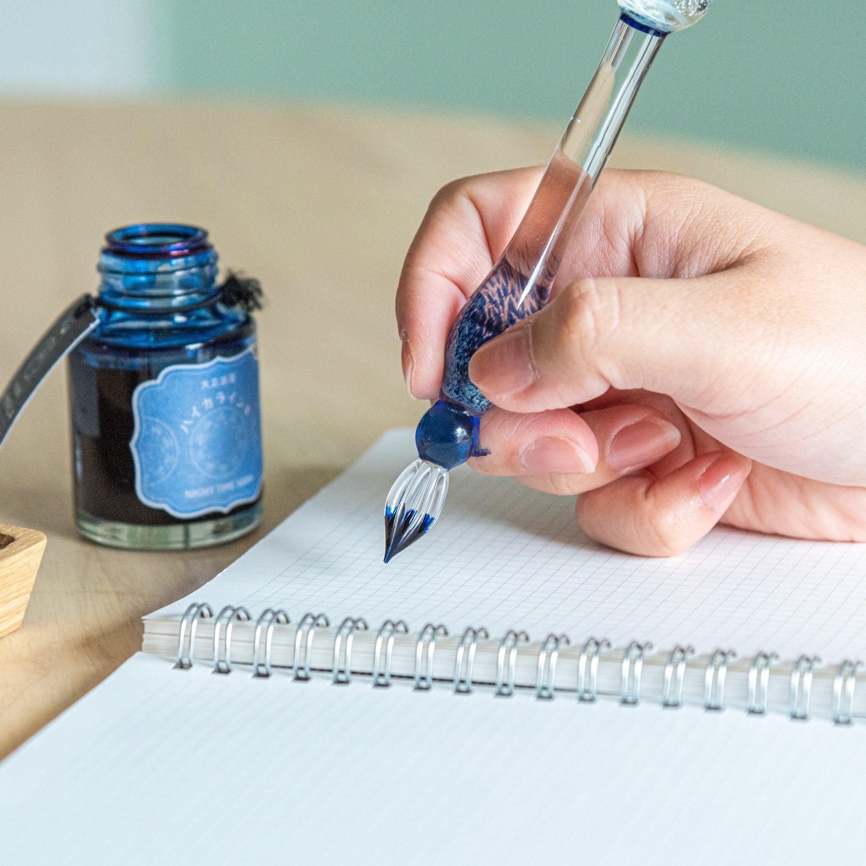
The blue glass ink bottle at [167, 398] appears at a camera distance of 14 in.
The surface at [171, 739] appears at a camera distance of 12 in.
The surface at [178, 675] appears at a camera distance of 12 in.
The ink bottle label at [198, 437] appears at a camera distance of 14 in.
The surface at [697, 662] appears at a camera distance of 12 in.
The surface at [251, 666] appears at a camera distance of 13 in.
